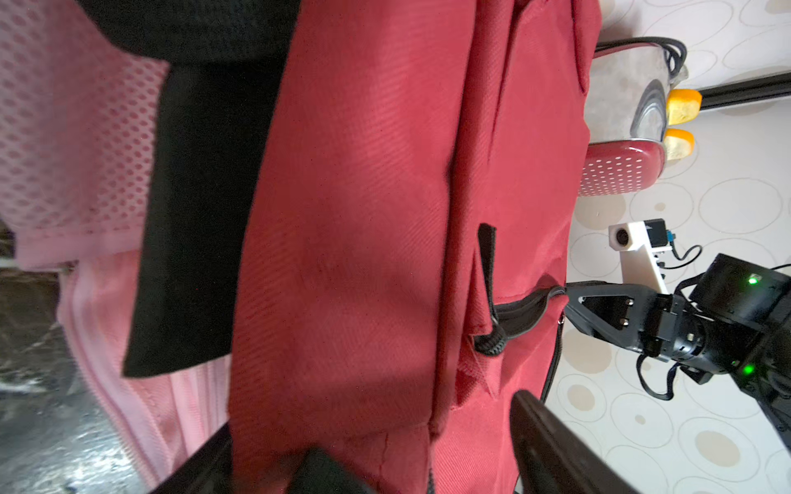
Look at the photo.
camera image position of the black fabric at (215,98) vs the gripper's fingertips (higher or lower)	Higher.
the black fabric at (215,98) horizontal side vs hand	Left.
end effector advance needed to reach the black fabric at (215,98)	1.1 cm.
